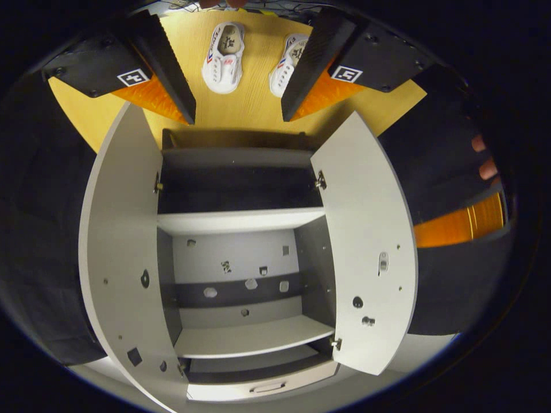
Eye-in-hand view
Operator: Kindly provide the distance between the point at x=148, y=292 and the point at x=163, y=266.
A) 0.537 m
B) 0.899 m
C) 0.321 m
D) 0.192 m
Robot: D
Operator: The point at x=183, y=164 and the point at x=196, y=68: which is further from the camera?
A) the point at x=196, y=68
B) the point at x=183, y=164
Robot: B
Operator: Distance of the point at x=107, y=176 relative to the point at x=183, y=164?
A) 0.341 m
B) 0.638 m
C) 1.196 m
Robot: A
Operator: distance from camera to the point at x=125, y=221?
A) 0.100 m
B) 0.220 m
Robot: B
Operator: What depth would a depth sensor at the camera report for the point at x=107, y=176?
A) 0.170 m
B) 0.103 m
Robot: A
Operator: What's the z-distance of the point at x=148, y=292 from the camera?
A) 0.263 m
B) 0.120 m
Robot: A
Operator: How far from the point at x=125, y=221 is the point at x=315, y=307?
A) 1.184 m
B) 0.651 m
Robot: B
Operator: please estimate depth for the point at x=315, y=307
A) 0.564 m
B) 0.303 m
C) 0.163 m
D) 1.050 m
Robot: A
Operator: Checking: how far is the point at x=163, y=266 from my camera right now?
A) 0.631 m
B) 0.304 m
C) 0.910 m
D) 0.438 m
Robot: D
